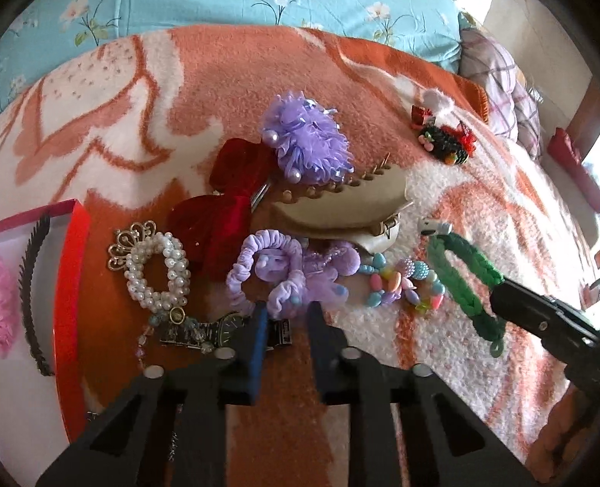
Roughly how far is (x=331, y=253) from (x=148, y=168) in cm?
18.8

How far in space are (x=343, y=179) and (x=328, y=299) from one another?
8.7 centimetres

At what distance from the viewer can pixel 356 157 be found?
205 millimetres

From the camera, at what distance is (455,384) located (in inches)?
4.30

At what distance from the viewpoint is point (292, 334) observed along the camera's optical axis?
5.07 inches

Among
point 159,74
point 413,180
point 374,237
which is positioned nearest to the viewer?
point 374,237

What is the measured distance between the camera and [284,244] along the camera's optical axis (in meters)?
0.136

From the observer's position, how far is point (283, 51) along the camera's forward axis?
276 millimetres

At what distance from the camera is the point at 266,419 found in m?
0.102

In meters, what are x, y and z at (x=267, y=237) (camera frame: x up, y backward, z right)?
(0.004, -0.131, -0.018)

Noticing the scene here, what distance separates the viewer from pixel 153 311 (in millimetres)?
128

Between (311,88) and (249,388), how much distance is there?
298mm

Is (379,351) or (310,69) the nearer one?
(379,351)

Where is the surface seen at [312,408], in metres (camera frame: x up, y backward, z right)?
(-0.089, -0.105, 0.008)

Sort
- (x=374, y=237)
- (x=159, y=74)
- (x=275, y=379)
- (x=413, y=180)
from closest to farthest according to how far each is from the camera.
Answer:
(x=275, y=379)
(x=374, y=237)
(x=413, y=180)
(x=159, y=74)

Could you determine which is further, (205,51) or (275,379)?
(205,51)

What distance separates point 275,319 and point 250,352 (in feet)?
0.147

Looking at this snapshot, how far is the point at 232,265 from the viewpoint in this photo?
0.437ft

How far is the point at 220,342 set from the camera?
0.395 ft

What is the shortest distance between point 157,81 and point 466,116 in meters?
0.544

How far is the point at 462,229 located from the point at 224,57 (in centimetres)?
36.8

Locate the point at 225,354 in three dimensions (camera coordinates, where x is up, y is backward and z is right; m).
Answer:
(-0.040, -0.075, -0.026)

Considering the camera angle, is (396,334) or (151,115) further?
(151,115)
